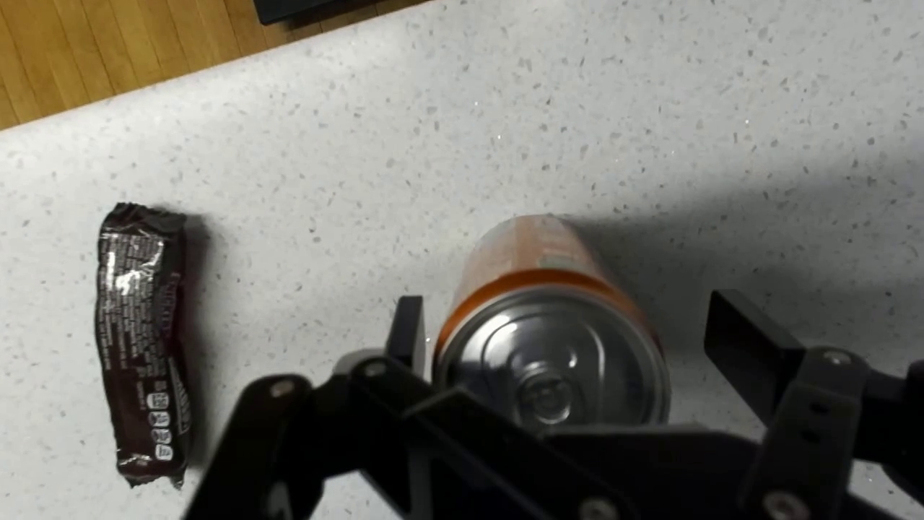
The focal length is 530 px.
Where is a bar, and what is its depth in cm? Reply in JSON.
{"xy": [145, 347], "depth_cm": 21.1}
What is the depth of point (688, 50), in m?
0.20
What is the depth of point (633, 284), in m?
0.22
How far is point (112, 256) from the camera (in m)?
0.21
